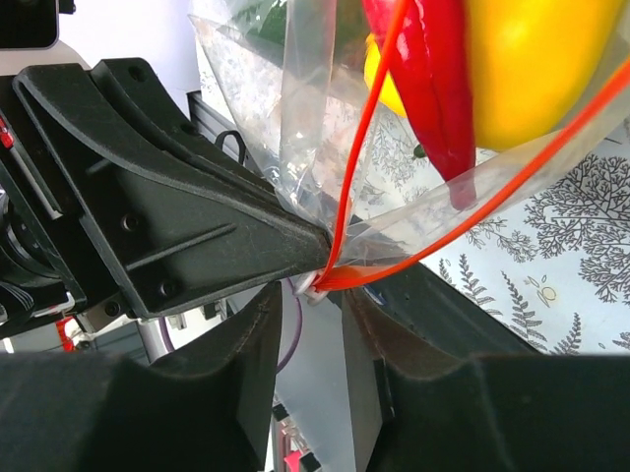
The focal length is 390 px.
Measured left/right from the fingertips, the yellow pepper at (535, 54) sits 5.8 centimeters right.
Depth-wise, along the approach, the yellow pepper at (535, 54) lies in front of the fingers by 2.0 centimeters.
